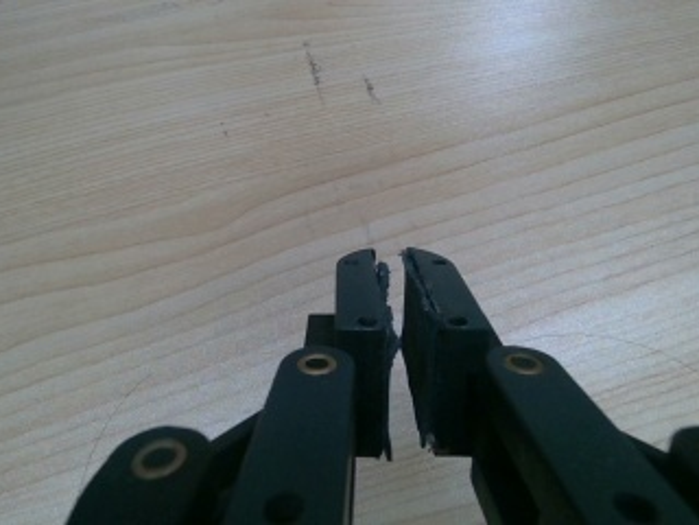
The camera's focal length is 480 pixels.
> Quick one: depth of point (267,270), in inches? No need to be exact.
around 6 inches
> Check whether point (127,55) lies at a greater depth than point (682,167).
yes
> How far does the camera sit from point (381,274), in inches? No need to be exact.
around 4 inches
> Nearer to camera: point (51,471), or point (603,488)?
point (603,488)
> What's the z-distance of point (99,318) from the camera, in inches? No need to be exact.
around 6 inches
